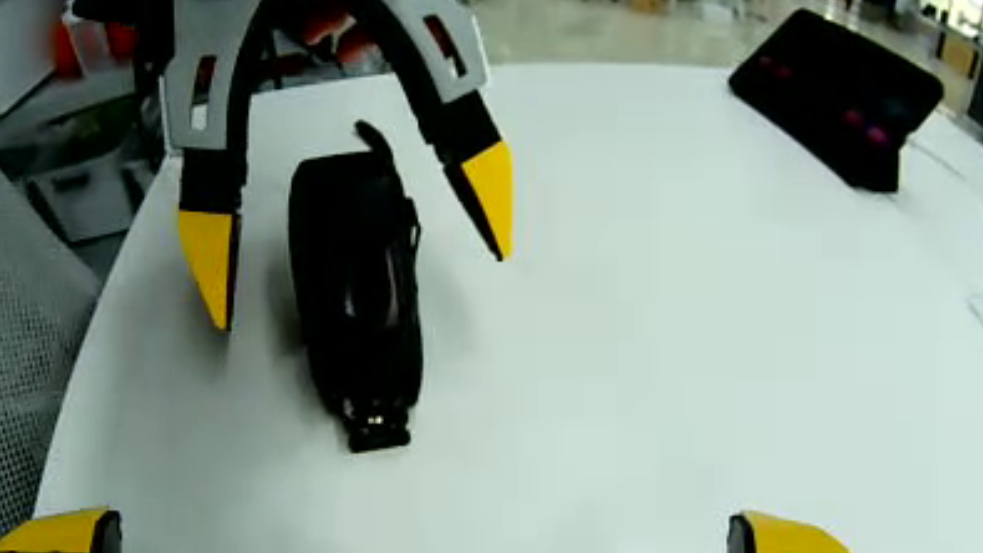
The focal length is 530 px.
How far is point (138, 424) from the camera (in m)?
0.20
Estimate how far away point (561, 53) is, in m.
2.56
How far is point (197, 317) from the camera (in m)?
0.26
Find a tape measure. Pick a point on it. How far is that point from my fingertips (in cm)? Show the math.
Where the fingertips would meet: at (439, 496), depth ≈ 12.5 cm
Tape measure: at (362, 285), depth ≈ 18.6 cm
Forward = object depth - fingertip depth = 18.6 - 12.5 = 6.1 cm
Right of the fingertips ≈ -2.6 cm
Down from the fingertips ≈ -5.1 cm
Distance = √(forward² + right² + down²) = √(6.1² + (-2.6)² + (-5.1)²) = 8.4 cm
